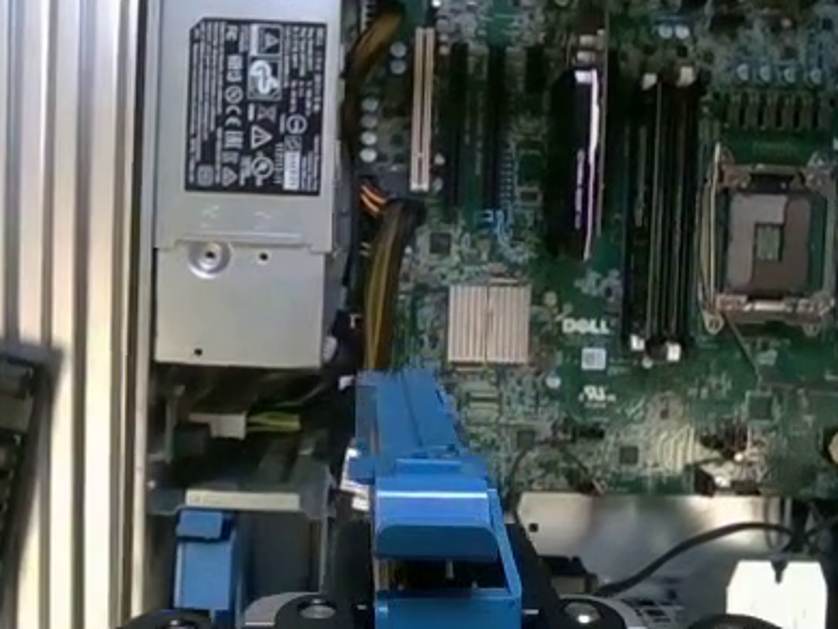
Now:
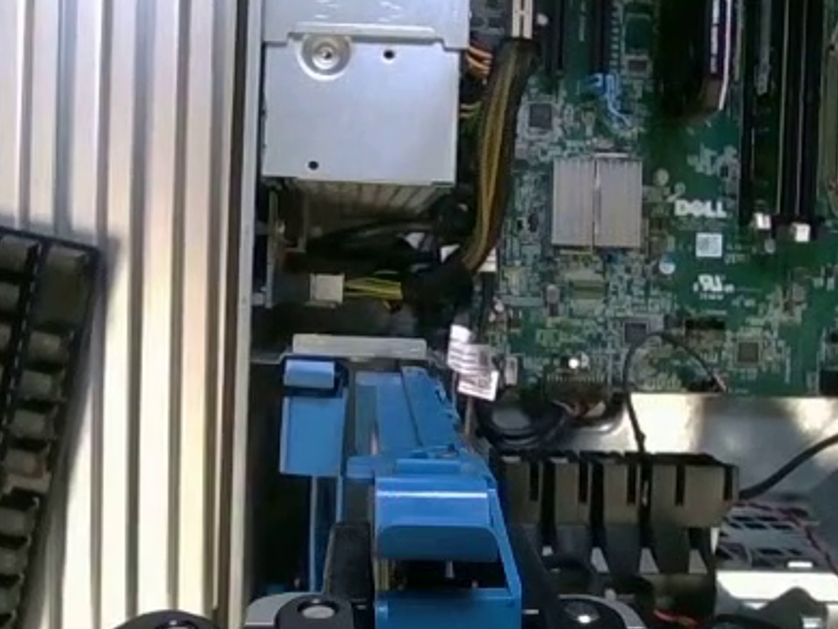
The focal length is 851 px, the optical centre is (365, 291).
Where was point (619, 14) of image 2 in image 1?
[512, 150]
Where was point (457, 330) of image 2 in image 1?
[352, 454]
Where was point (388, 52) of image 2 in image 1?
[263, 255]
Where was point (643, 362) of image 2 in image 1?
[532, 464]
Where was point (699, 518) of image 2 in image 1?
hidden
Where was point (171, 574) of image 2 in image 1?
out of view
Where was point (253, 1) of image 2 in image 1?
[145, 207]
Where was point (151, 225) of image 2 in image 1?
[92, 337]
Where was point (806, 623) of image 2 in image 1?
out of view
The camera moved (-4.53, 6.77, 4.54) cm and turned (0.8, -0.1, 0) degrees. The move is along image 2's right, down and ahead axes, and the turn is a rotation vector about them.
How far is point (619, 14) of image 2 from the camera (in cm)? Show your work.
Same point in image 1: (512, 150)
Lens distortion: small
With the camera's turn undone = (512, 150) rotated by (-0.8, 0.1, 0) degrees = (513, 162)
Parallax in y = 162 - 14 = 148 px
Pixels from centre = 162 - 291 = -129 px
Depth = (focal length * move down - pixels from centre * move ahead) / parallax = (851 * 6.77 - (-129) * 4.54) / 148 = (5761.27 - (-585.66)) / 148 = 6346.93 / 148 = 42.9 cm
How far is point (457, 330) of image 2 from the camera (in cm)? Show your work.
Same point in image 1: (352, 454)
Lens distortion: small
With the camera's turn undone = (352, 454) rotated by (-0.8, 0.1, 0) degrees = (353, 466)
Parallax in y = 466 - 330 = 136 px
Pixels from centre = 466 - 291 = 175 px
Depth = (focal length * move down - pixels from centre * move ahead) / parallax = (851 * 6.77 - 175 * 4.54) / 136 = (5761.27 - 794.5) / 136 = 4966.77 / 136 = 36.5 cm
